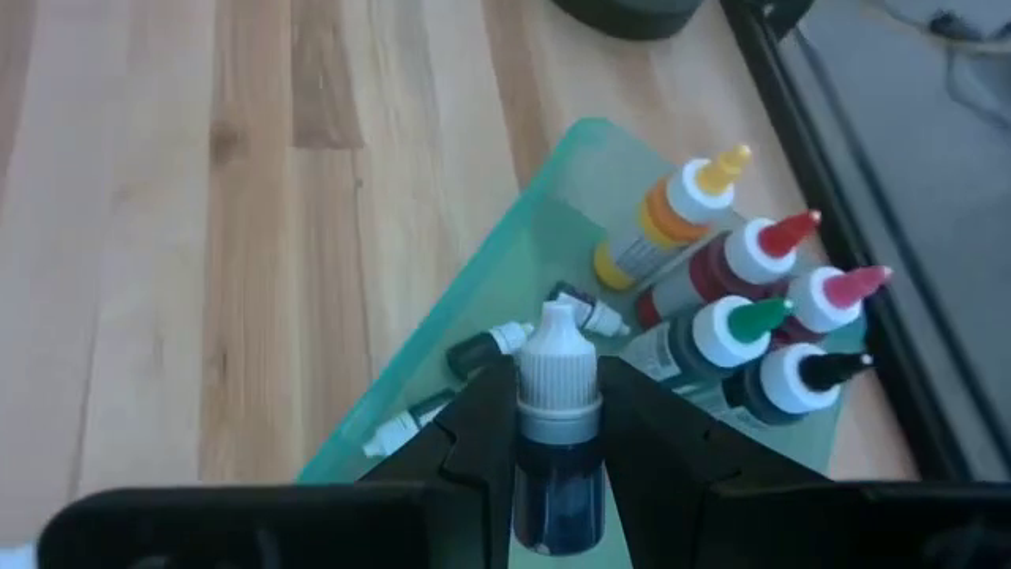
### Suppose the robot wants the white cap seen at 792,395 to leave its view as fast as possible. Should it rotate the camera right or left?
left

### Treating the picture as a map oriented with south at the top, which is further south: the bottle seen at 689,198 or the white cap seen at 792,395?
the bottle

